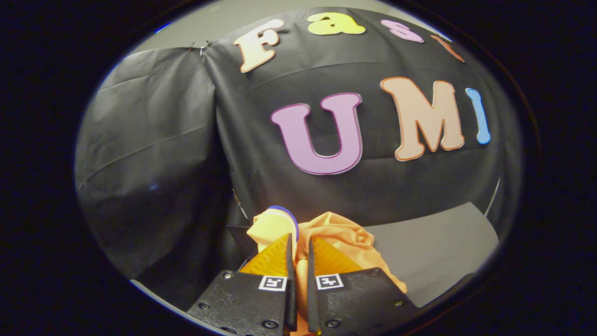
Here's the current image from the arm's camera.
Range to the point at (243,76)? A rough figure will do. 44 cm.
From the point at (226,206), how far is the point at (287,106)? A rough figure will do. It comes to 48 cm.
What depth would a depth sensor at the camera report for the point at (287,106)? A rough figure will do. 47 cm, roughly.
